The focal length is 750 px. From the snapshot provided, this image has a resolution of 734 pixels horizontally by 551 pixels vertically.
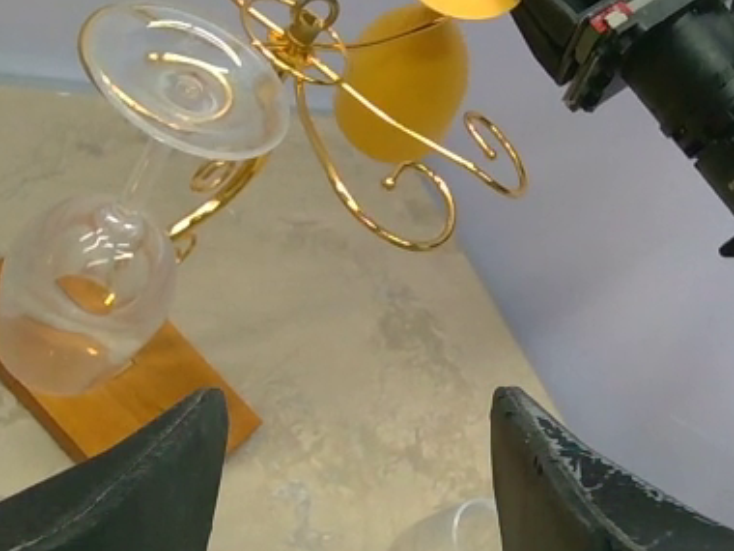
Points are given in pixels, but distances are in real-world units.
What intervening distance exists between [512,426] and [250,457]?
0.481 metres

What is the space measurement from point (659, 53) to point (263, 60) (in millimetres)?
188

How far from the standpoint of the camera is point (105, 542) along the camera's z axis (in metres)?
0.085

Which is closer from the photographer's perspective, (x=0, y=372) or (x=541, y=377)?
(x=0, y=372)

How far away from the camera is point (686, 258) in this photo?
2.427 feet

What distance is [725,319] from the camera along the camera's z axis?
0.714 metres

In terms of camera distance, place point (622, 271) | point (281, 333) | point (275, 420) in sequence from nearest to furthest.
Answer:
point (275, 420), point (281, 333), point (622, 271)

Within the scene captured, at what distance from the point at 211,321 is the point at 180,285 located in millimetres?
42

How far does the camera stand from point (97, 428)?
20.04 inches

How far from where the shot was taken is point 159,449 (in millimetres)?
107

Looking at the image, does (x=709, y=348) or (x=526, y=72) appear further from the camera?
(x=526, y=72)

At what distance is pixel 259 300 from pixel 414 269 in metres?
0.211

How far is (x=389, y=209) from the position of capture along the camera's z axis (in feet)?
2.848

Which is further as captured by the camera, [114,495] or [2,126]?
[2,126]

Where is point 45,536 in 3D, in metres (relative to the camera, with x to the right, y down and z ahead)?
(-0.032, 0.026, 0.076)

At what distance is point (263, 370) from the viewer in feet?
2.077

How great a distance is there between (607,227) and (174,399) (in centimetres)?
49.1

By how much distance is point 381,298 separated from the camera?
2.512 feet

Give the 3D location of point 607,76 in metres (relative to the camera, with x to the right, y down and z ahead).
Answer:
(0.118, -0.097, 0.362)

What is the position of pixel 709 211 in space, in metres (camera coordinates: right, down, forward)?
(0.334, -0.062, 0.716)

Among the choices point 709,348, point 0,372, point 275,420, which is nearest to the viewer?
point 0,372

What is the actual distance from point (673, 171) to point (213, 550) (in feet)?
1.821

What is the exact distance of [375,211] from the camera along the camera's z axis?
851 mm
